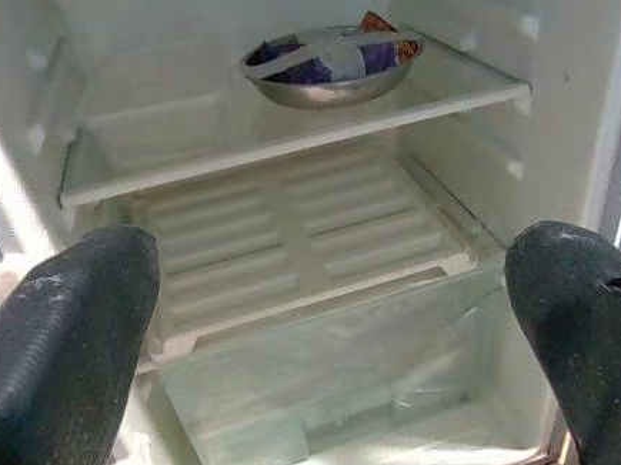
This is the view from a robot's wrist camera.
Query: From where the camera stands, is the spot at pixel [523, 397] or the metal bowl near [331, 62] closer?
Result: I'd say the metal bowl near [331, 62].
